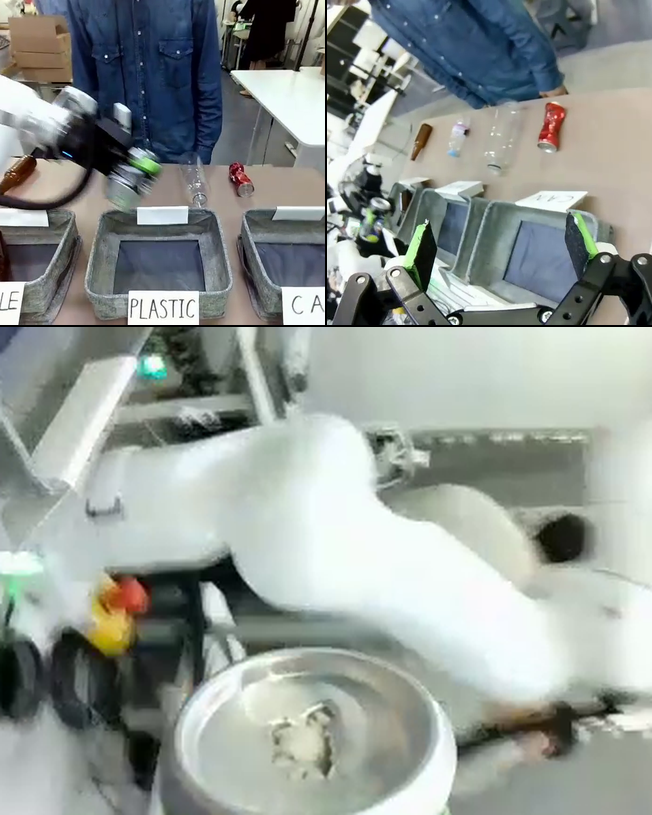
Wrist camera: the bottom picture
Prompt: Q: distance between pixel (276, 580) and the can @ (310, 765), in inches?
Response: About 16.9 inches.

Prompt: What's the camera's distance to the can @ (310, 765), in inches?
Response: Estimated at 4.4 inches.

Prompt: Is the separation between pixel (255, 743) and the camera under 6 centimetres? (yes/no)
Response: No

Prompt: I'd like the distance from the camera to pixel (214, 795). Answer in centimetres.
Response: Maybe 10.5 centimetres.

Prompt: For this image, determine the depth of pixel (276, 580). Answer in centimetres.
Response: 53.7 centimetres from the camera.

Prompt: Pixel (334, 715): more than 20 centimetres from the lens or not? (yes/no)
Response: No

